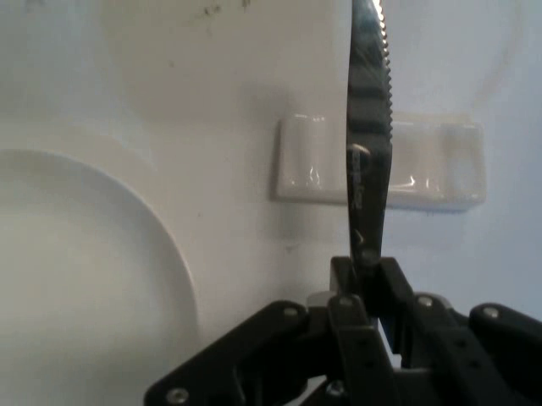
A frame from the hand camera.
How far is point 203,340 from point 187,386? Report lengths in centimeters. Number only.
=> 16.5
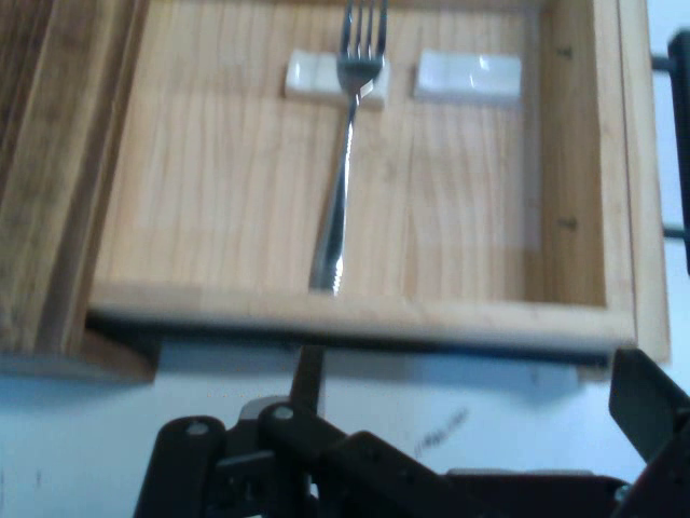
How far is point 499,419 from point 387,121? Report lengths in centimeters. Number only.
=> 22.3
